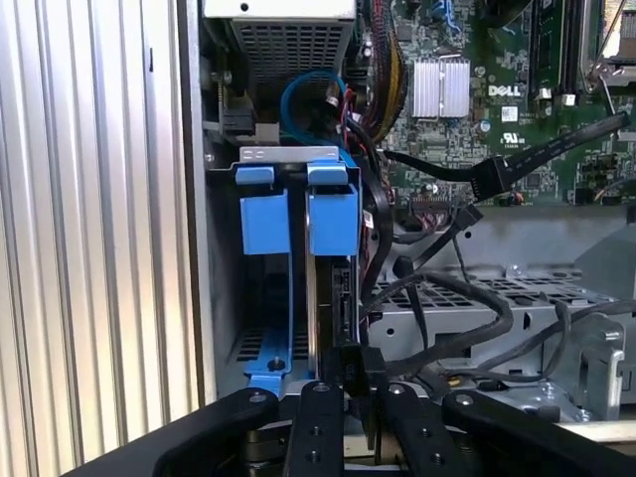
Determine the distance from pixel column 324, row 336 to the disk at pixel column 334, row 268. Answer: about 3.2 cm
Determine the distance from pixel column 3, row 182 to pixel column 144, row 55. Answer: about 15.5 cm
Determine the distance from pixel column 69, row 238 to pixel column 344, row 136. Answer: about 25.0 cm
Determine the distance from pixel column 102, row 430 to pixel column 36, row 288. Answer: about 13.6 cm
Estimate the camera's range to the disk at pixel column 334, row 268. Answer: about 18.0 cm
